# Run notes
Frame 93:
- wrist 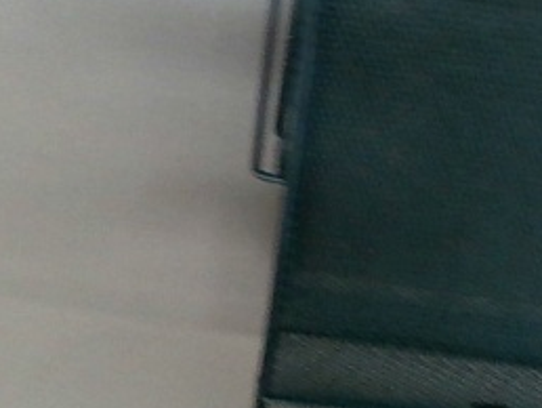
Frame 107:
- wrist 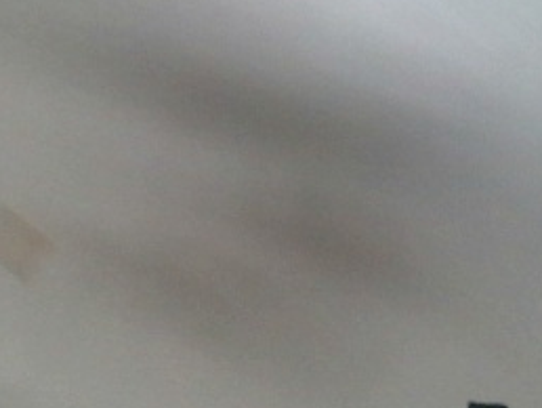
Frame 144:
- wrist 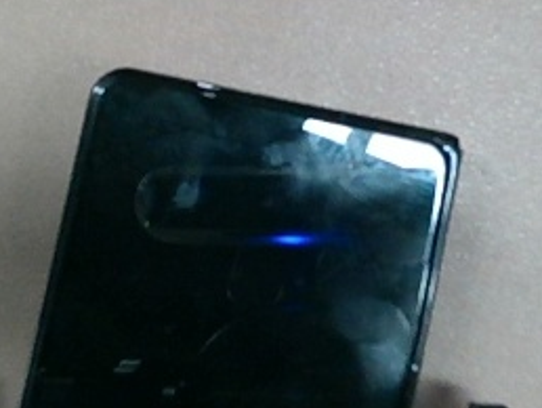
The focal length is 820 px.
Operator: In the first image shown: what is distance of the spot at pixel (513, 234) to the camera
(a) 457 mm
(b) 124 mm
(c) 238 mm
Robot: a
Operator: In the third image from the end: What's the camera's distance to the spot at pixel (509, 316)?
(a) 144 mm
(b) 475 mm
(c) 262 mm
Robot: b
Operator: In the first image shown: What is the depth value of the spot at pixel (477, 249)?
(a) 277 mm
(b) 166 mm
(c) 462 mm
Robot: c
